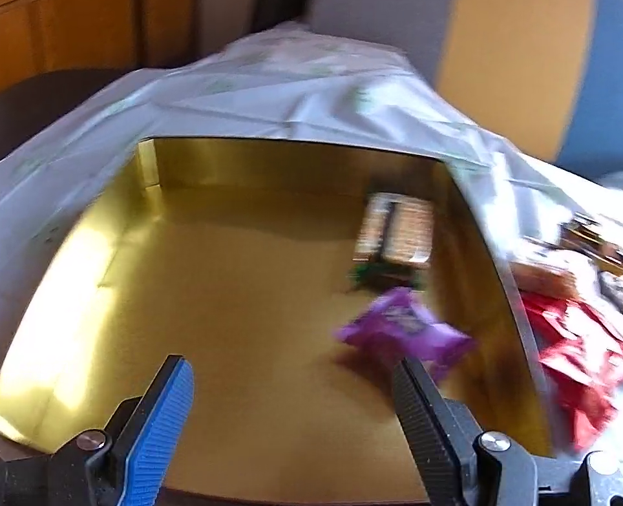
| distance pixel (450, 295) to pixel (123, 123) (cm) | 41.9 |
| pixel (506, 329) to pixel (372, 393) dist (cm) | 9.0 |
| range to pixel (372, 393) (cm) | 22.3 |
